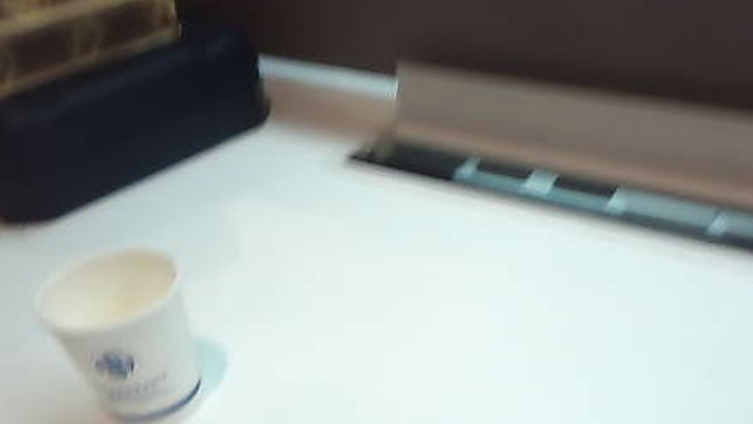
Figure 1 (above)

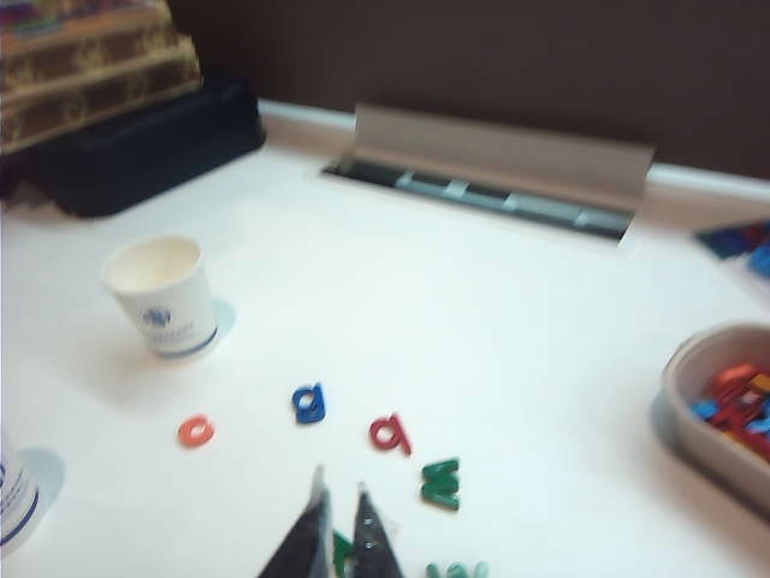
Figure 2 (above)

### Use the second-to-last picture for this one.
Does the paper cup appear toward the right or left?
Left

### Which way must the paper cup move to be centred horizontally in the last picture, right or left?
Right

